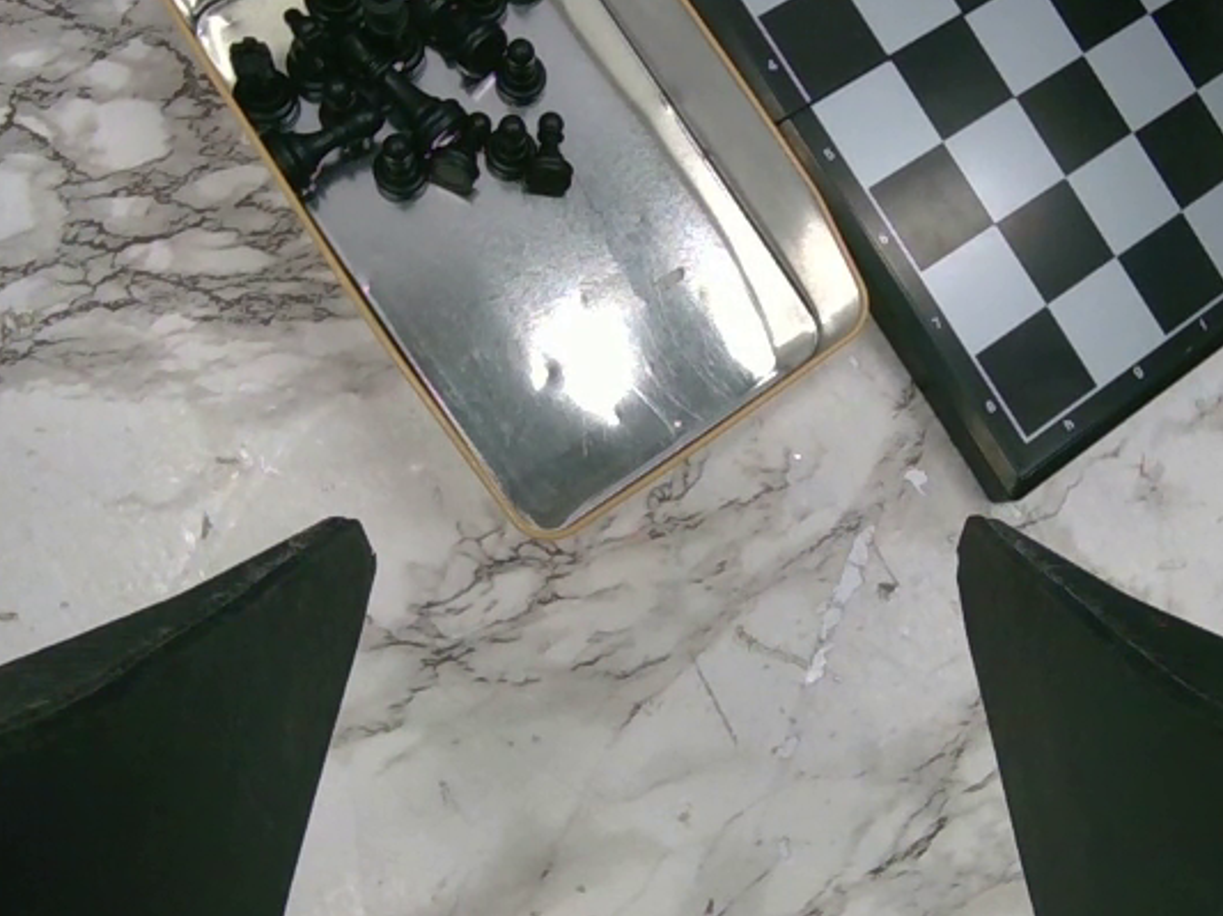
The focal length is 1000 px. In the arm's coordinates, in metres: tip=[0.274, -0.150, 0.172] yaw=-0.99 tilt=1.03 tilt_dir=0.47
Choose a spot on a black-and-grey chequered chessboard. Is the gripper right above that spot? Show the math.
Black-and-grey chequered chessboard: pixel (1127, 67)
Where the gripper would land: (580, 552)
Offset right in the picture ≈ 0.183 m
Offset up in the picture ≈ 0.166 m
Picture right, in the arm's axes = (cos(yaw), sin(yaw)) = (cos(-0.99), sin(-0.99)) = (0.549, -0.836)
Picture up, in the arm's axes = (-sin(yaw), cos(yaw)) = (0.836, 0.549)
Move = offset right × picture right + offset up × picture up = 0.183 × (0.549, -0.836) + 0.166 × (0.836, 0.549) = (0.239, -0.062) m
Target = tip + move = (0.274, -0.150) + (0.239, -0.062) = (0.513, -0.212) m
Distance to move = √(0.239² + (-0.062)²) = 0.247 m
Lined up (within 0.02 m)? 0.247 ≥ 0.02, so no
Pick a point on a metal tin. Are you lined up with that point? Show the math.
Metal tin: pixel (595, 315)
Where the gripper would land: (580, 552)
Offset right in the picture ≈ 0.004 m
Offset up in the picture ≈ 0.073 m
Picture right, in the arm's axes = (cos(yaw), sin(yaw)) = (cos(-0.99), sin(-0.99)) = (0.549, -0.836)
Picture up, in the arm's axes = (-sin(yaw), cos(yaw)) = (0.836, 0.549)
Move = offset right × picture right + offset up × picture up = 0.004 × (0.549, -0.836) + 0.073 × (0.836, 0.549) = (0.063, 0.037) m
Target = tip + move = (0.274, -0.150) + (0.063, 0.037) = (0.337, -0.113) m
Distance to move = √(0.063² + 0.037²) = 0.073 m
Lined up (within 0.02 m)? 0.073 ≥ 0.02, so no
